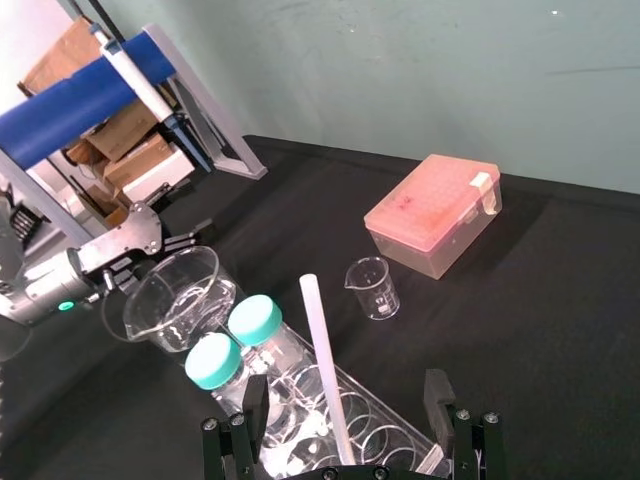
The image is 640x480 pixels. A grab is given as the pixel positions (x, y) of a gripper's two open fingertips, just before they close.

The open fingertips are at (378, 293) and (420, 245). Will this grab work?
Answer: No

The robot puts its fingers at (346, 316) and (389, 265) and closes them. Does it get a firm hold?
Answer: Yes

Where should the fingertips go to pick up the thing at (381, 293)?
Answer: [[346, 308], [407, 278]]

